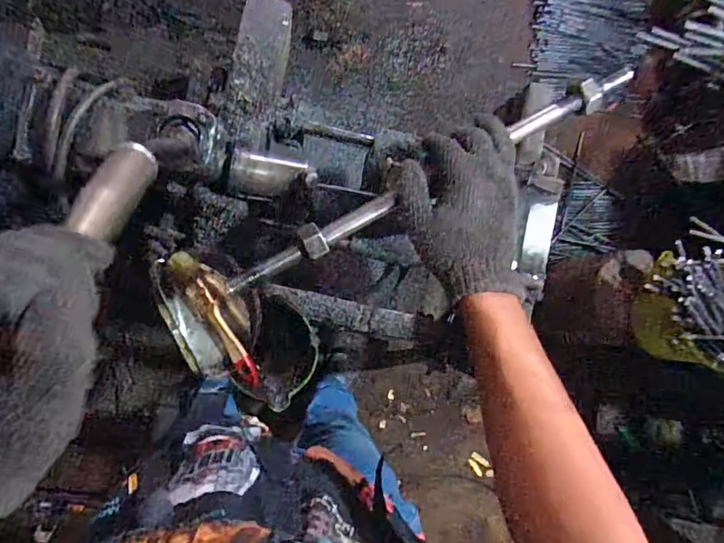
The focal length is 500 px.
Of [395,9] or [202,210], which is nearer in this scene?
[202,210]

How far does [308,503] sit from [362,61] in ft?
4.032

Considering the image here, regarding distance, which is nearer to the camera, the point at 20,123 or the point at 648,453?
the point at 20,123

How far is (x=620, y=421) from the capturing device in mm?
1396

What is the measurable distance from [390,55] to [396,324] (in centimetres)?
92.1

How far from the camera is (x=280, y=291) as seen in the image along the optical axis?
724mm

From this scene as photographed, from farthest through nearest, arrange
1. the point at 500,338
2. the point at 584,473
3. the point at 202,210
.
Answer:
the point at 202,210 → the point at 500,338 → the point at 584,473

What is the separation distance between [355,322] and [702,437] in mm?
966

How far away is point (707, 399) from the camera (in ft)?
3.731

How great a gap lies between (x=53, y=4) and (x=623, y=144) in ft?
5.134

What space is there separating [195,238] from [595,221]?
124.7 cm

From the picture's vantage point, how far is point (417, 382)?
1.366m

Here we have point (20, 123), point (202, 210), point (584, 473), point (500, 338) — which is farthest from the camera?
point (202, 210)

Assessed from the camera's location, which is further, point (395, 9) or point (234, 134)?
point (395, 9)

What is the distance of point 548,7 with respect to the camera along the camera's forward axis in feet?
4.630

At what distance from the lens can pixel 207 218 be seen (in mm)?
582

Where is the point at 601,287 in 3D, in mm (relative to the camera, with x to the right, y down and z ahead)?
(570, 38, 1187)

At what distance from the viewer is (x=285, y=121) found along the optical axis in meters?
0.615

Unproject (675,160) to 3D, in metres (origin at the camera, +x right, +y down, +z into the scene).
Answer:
(0.870, -0.307, 1.383)

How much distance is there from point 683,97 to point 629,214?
1.126ft

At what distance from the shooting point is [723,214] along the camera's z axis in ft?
4.020

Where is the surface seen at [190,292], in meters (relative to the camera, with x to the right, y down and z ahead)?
(-0.198, 0.024, 0.578)

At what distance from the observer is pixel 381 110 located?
135.8 cm
